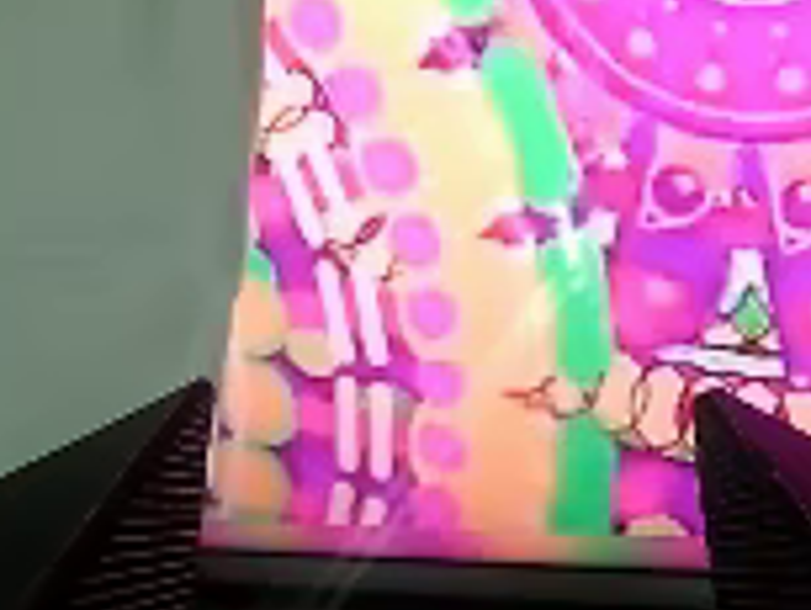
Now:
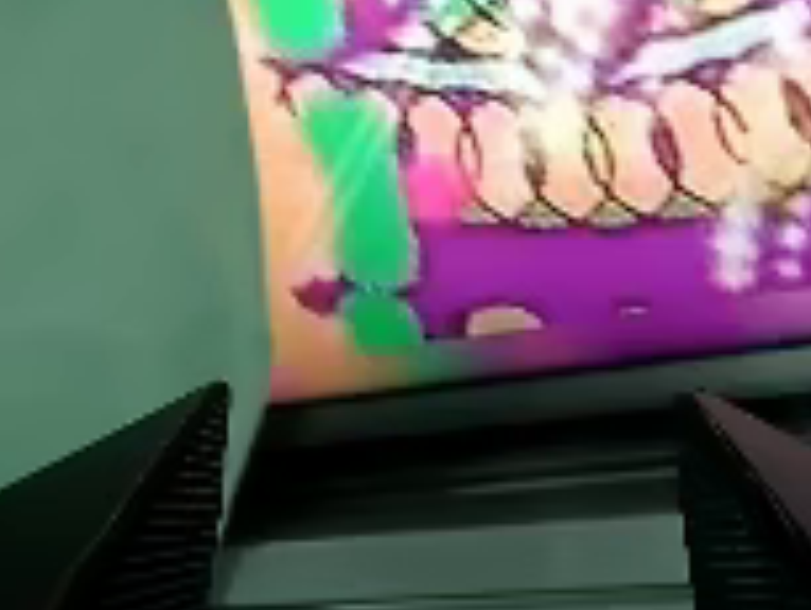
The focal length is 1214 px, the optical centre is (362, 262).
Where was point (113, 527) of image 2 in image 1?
on the gripper
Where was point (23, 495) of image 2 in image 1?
on the gripper
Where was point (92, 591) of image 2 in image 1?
on the gripper
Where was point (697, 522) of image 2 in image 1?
on the gripper
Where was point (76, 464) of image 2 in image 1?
on the gripper
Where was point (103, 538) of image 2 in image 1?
on the gripper
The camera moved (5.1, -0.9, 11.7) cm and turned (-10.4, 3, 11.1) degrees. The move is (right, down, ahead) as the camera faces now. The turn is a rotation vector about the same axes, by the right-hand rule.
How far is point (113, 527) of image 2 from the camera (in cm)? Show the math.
In image 1: it moves with the camera, so can't triangulate
Estimated depth ≈ 12.2 cm
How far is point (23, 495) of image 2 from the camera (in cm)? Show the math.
In image 1: it moves with the camera, so can't triangulate
Estimated depth ≈ 12.4 cm
